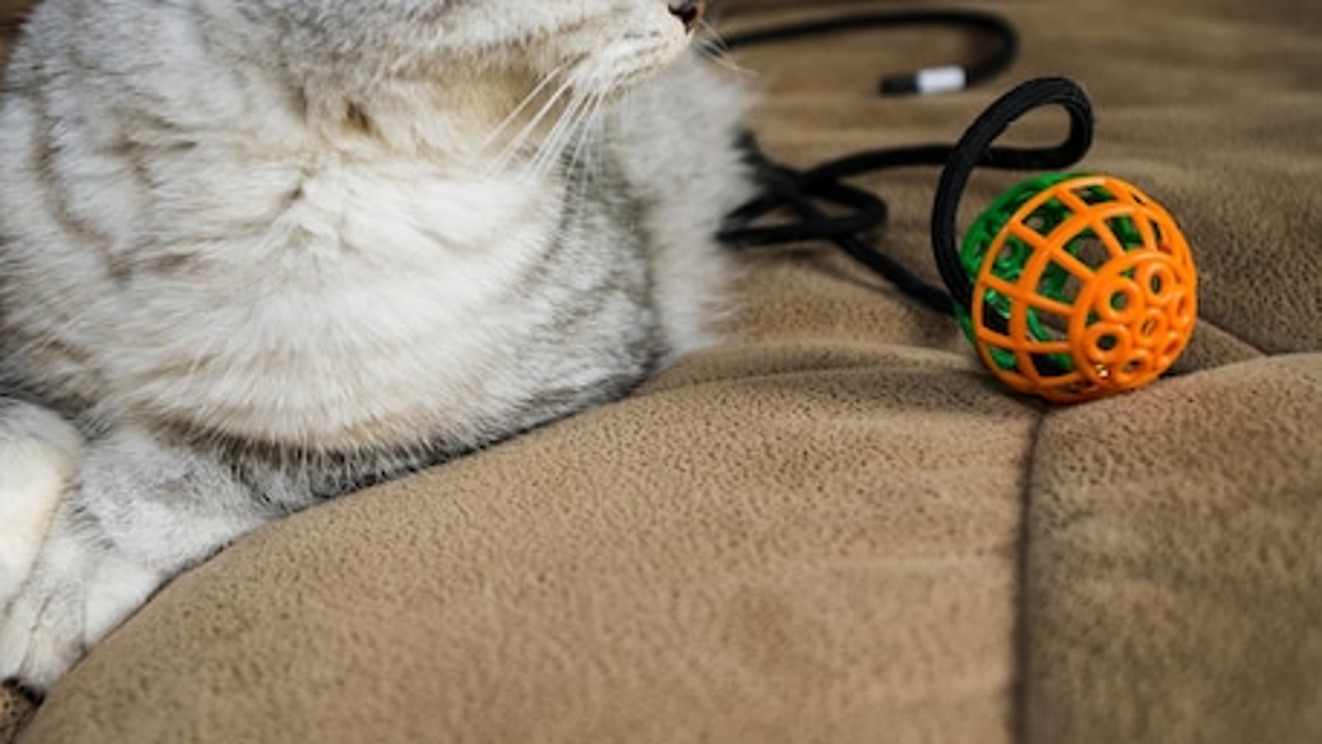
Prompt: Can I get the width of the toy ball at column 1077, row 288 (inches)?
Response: 1.9 in

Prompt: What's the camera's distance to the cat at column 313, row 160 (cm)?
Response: 53.2 cm

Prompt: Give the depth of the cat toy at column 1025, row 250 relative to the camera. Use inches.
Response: 20.0 in

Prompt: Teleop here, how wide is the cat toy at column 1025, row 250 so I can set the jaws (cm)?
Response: 5.1 cm

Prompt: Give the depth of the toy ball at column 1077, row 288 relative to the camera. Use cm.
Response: 50.2 cm

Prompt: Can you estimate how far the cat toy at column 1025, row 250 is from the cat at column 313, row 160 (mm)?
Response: 149 mm

